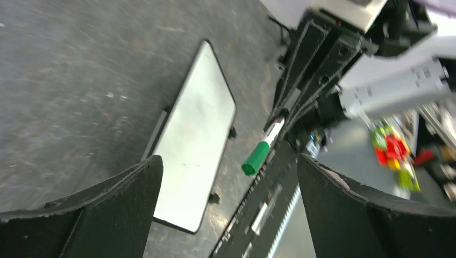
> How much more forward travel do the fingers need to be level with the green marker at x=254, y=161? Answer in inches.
Still 0.5 in.
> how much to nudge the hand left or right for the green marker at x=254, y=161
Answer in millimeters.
19 mm to the right or so.
